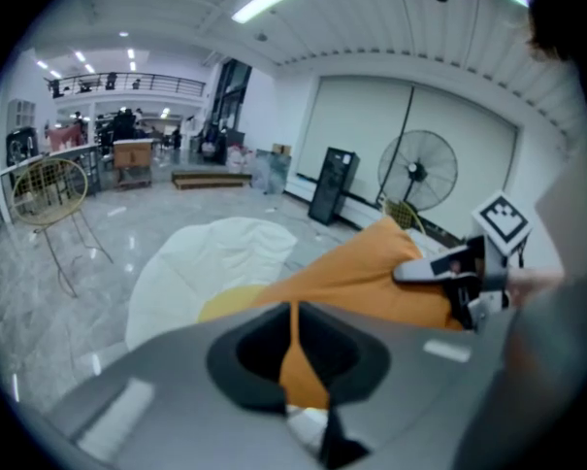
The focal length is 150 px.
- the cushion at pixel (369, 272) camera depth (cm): 19
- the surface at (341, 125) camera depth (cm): 215
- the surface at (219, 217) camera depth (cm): 153
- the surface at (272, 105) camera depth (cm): 269
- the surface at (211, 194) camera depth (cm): 206
